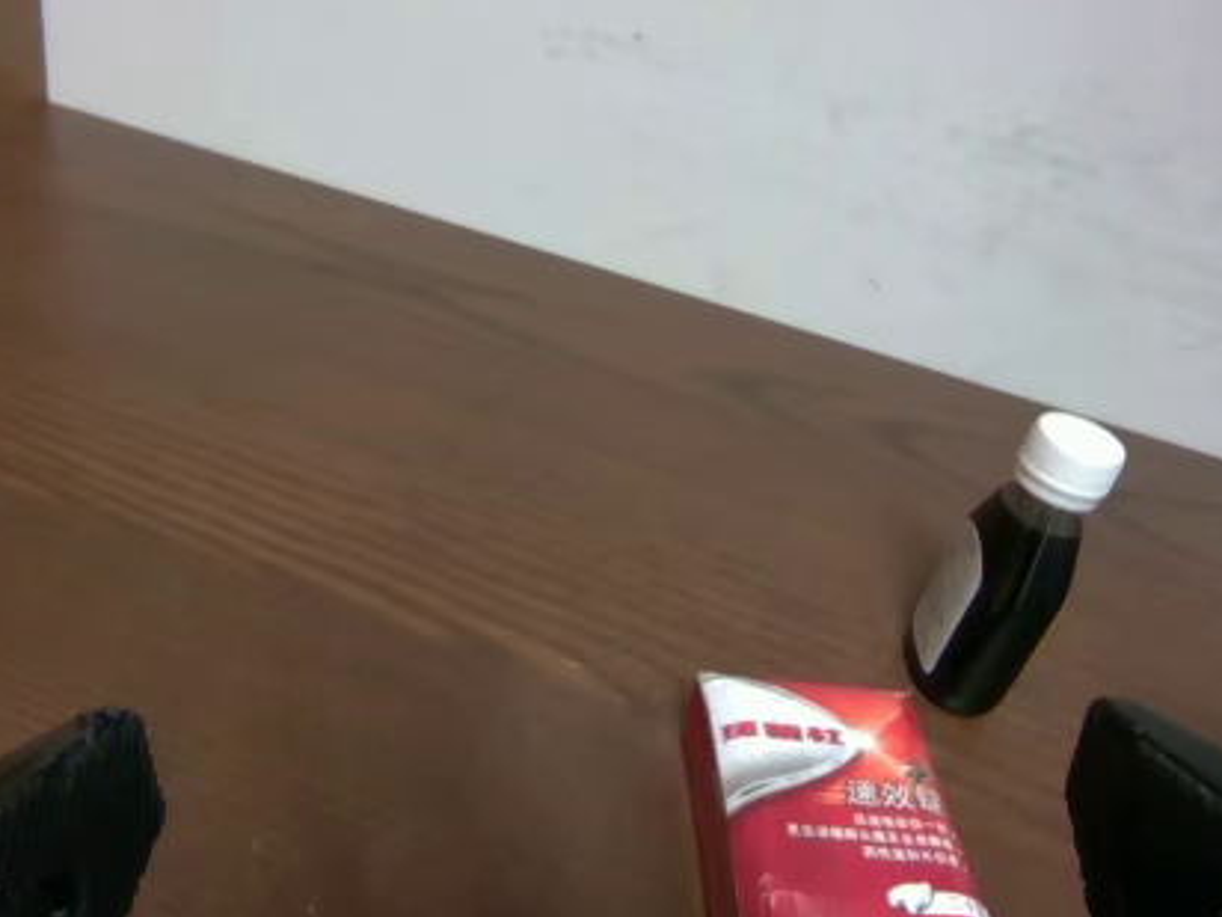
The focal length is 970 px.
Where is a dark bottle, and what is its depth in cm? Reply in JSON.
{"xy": [1003, 577], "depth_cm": 32.8}
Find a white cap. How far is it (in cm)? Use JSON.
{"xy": [1069, 455], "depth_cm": 30.8}
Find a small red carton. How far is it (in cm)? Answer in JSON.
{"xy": [826, 826], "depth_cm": 25.4}
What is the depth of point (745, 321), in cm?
60.6
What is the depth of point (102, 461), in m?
0.374
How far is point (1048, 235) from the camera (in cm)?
54.1
